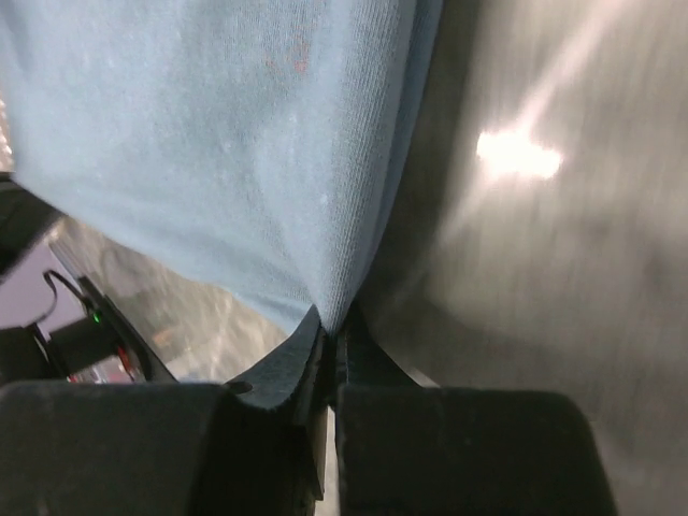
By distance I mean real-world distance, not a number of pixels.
Length of the straight line joining the spot at [108, 84] and the spot at [36, 352]? Round it.
=> Around 0.42 metres.
how much further back is the spot at [67, 98] compared to the spot at [108, 84]
Round it.
=> Around 0.03 metres.
In terms of depth, which comes first from the camera: the spot at [496, 188] or the spot at [645, 105]?
=> The spot at [645, 105].
What's the depth of the spot at [527, 228] in this frame? Round it.
=> Around 0.09 metres.
The spot at [527, 228] is how far from the spot at [67, 98]? Round it.
=> Around 0.23 metres.
I want to know how far the spot at [36, 352] is from the camera. Round it.
=> Around 0.47 metres.
distance from camera to the spot at [492, 309]? Round it.
=> Around 0.11 metres.
What is the true 3D distance from the spot at [492, 309] to the spot at [496, 188]? Round it.
=> Around 0.03 metres.
